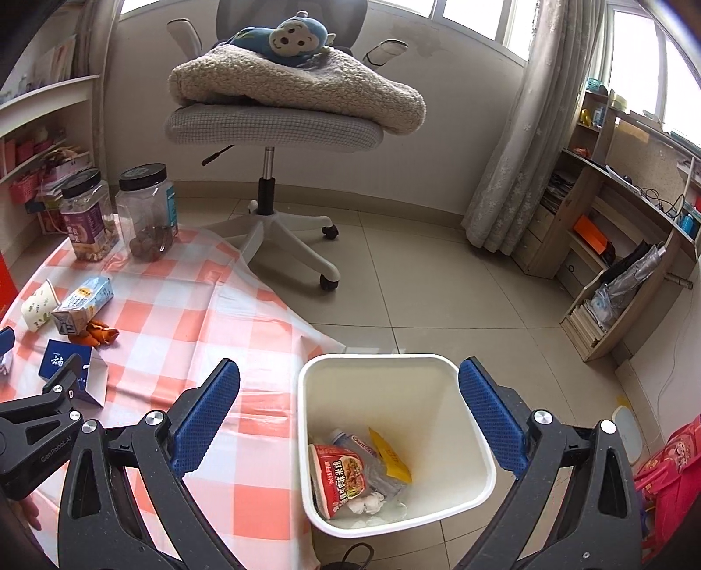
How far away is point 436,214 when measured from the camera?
4.551 feet

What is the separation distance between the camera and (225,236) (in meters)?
0.789

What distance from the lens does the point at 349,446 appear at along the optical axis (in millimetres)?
429

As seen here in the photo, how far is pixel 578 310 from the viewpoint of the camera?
0.873 m

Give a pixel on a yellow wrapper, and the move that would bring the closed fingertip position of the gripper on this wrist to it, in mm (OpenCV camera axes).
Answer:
(391, 460), offset (73, 275, 281)

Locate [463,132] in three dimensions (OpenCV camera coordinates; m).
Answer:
(0.560, -0.767, 1.100)

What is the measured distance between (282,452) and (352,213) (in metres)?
1.195

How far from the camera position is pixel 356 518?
348 mm

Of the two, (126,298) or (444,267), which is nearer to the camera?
(126,298)

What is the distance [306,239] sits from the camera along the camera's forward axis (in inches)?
40.19

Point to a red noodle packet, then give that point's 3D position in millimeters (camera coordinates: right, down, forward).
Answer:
(339, 478), at (-17, 300, 347)

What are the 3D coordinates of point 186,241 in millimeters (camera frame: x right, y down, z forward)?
(-320, -88, 453)

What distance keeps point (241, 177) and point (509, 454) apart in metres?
1.356

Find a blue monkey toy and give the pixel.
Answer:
(291, 37)

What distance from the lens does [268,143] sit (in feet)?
1.438

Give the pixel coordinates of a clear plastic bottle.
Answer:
[355, 438]

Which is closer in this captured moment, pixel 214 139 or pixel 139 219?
pixel 139 219

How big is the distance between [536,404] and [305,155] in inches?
52.69

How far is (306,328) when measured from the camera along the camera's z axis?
0.397 metres

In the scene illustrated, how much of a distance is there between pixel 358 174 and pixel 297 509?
128.3cm

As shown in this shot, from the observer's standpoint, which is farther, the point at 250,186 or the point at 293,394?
the point at 250,186

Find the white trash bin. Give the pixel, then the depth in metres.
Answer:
(438, 364), 0.361 metres
